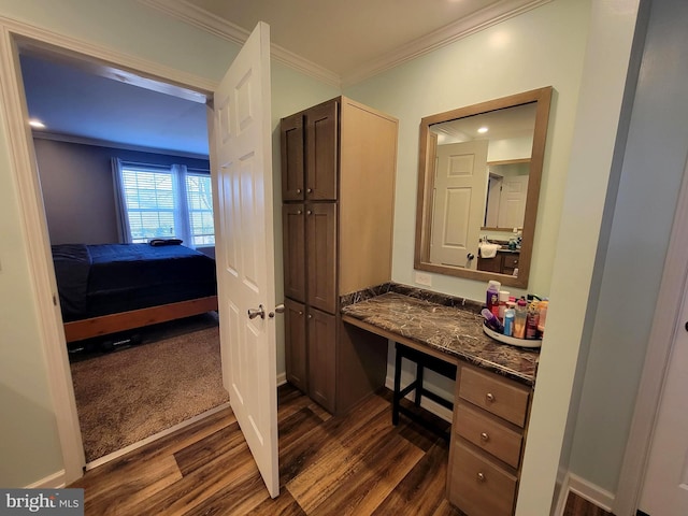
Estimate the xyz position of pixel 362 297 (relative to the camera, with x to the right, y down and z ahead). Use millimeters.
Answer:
(132, 275, 1979)

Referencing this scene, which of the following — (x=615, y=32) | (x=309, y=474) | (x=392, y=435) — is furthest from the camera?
(x=392, y=435)

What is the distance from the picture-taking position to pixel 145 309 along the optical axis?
9.71 ft

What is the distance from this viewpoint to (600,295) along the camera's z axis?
1302 mm

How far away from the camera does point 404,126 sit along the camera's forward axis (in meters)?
1.98

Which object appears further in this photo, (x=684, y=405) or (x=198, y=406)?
(x=198, y=406)

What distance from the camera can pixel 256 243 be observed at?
1272 millimetres

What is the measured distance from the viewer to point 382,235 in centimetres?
205

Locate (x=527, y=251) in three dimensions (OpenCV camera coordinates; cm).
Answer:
(98, -4, 151)

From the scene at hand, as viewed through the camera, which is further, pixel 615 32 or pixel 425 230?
pixel 425 230

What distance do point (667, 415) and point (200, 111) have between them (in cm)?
425

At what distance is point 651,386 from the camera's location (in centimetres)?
122

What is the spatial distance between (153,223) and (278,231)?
456 centimetres

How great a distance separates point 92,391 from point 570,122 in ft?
11.7

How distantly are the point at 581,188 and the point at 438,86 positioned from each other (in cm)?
127

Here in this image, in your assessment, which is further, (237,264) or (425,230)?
(425,230)

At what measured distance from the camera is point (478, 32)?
5.20 feet

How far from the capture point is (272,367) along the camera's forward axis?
1280mm

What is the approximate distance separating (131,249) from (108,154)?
2.39 m

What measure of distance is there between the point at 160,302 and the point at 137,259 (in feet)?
1.69

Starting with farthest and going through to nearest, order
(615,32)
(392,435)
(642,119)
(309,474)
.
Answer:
(392,435), (309,474), (642,119), (615,32)

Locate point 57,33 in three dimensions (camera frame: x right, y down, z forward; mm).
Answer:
(-1274, -997, 1255)

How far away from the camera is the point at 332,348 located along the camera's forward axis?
1.91 m
